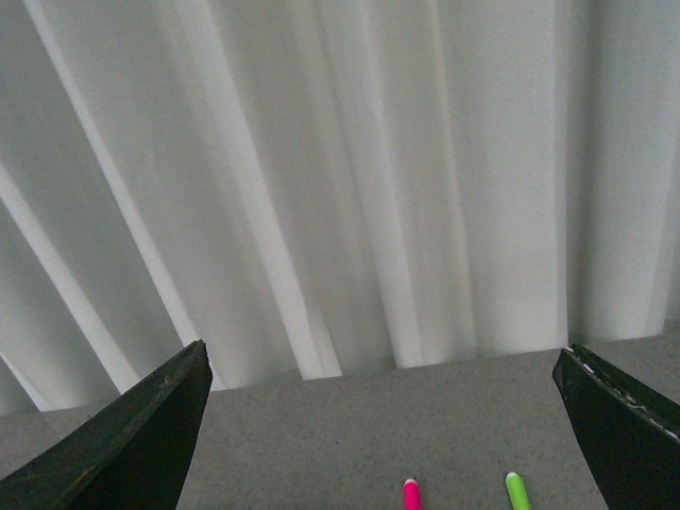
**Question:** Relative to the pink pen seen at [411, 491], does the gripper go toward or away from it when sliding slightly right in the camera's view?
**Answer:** Toward

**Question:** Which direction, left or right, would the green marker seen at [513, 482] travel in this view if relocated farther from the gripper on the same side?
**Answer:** Right

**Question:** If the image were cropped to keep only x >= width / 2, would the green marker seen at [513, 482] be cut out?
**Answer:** No

